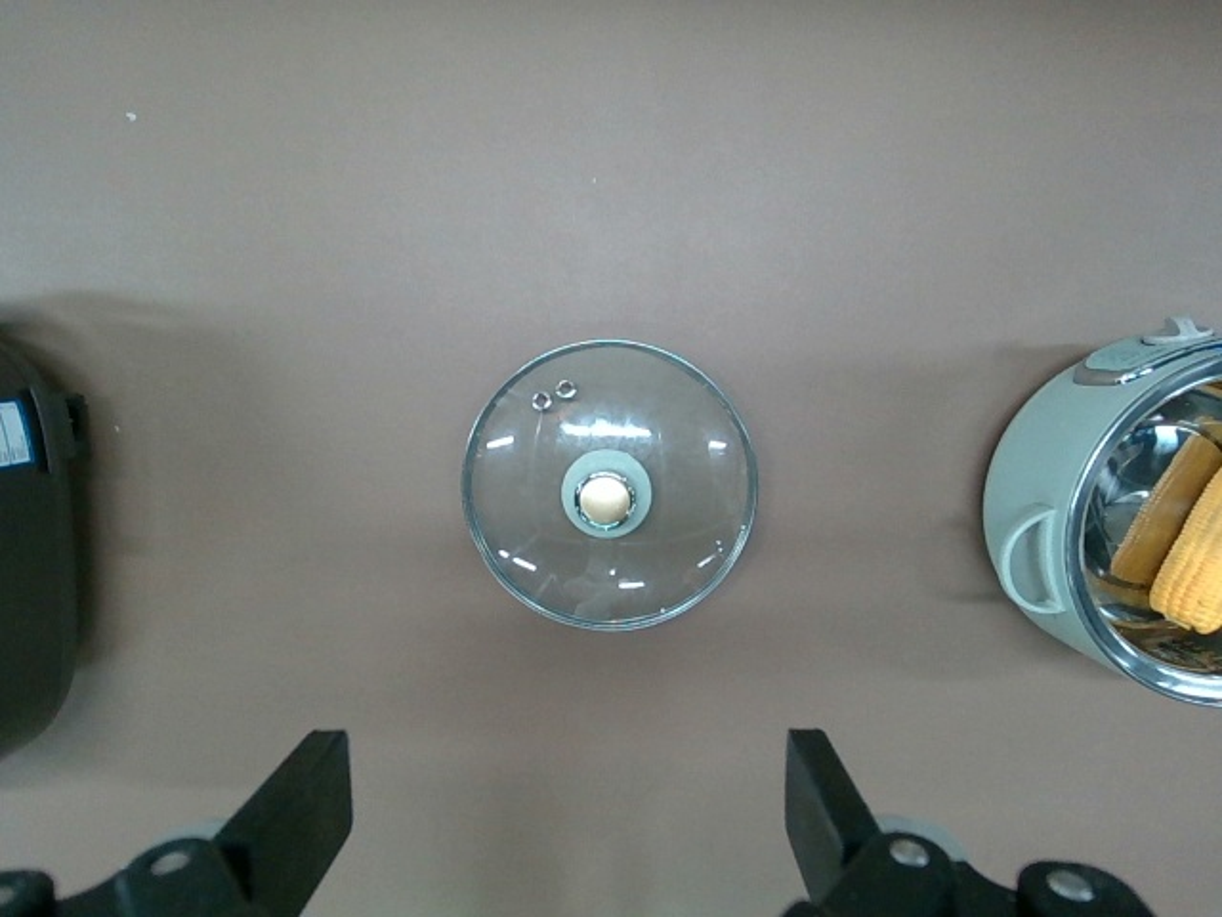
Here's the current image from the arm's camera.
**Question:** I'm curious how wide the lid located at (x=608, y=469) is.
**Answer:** Maybe 23.9 centimeters.

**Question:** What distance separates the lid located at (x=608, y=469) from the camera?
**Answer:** It's about 57.1 centimeters away.

